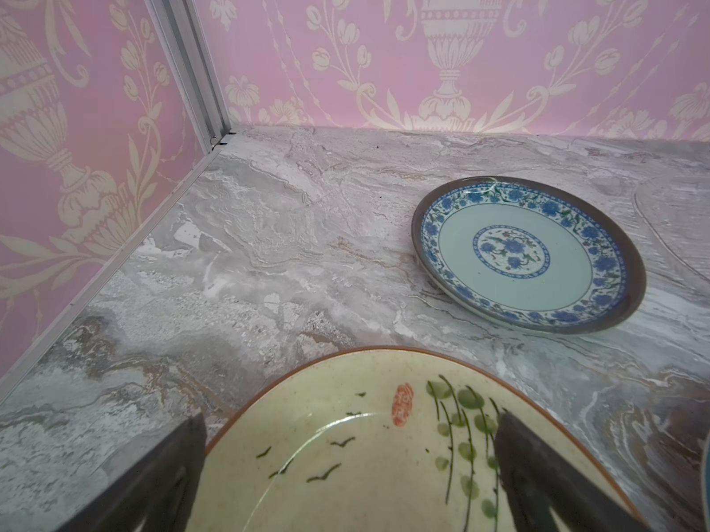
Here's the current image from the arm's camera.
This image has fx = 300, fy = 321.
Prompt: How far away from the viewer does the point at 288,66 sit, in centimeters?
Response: Around 37.9 centimeters.

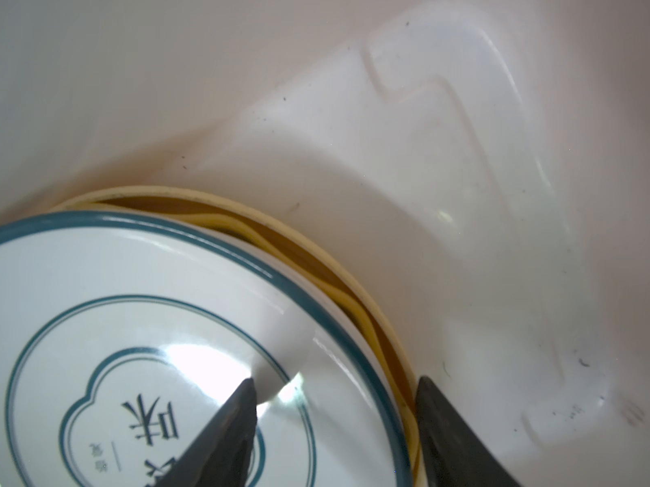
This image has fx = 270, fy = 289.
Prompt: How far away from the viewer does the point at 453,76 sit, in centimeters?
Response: Around 9.3 centimeters.

